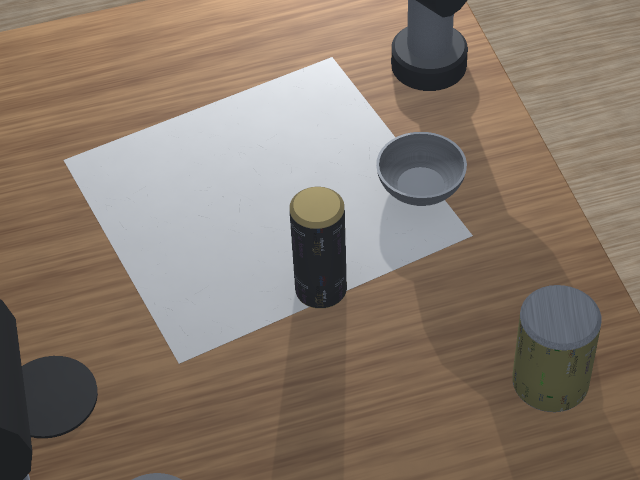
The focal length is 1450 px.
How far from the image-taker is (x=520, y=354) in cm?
135.1

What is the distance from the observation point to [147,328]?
1466 millimetres

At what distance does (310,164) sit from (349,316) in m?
0.215

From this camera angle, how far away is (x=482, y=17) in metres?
3.136

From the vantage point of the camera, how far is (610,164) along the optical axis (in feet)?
9.343

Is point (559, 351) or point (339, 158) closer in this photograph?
point (559, 351)

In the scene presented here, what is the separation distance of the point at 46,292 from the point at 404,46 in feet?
1.643

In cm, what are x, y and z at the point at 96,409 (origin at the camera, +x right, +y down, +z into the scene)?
(-21.6, 16.4, 140.5)

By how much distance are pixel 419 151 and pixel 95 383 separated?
440 mm

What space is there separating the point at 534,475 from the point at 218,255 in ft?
1.340

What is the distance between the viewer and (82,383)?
55.91 inches

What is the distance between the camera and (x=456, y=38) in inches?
66.02

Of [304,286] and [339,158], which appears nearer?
[304,286]

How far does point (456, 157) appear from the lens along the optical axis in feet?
5.146

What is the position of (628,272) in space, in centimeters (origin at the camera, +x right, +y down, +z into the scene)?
(56.9, 6.0, 267.3)

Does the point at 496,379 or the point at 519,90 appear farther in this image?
the point at 519,90

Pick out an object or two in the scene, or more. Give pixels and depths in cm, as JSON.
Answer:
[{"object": "can", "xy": [318, 246], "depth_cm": 139.4}, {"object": "coaster", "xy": [58, 395], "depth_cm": 141.2}]

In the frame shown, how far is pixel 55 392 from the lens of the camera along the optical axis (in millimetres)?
1414
